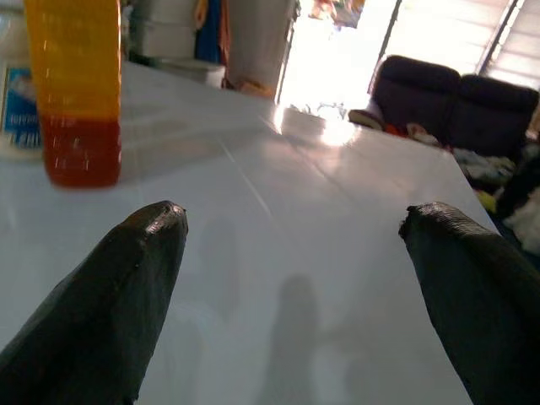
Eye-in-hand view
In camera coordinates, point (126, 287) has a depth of 6.2 centimetres.
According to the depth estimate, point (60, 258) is 20.0 centimetres from the camera.
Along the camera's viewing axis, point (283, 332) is 18.4 centimetres out.
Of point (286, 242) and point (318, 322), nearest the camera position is point (318, 322).
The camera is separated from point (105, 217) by 24.7 centimetres.
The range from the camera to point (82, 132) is 25.4 centimetres.
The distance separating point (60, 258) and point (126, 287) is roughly 16.9 centimetres.
